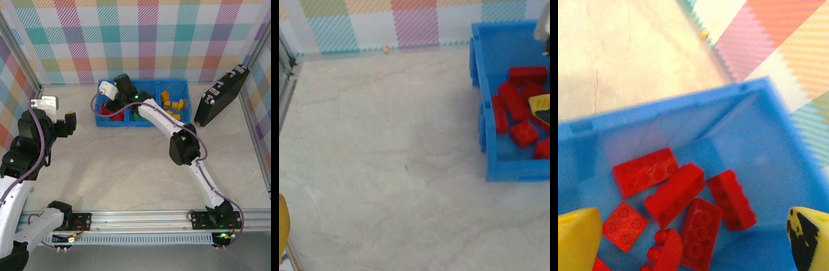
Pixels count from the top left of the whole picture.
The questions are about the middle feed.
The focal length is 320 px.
The Euclidean distance from the gripper fingertips to the blue tray seen at (549, 167) is 360 mm.
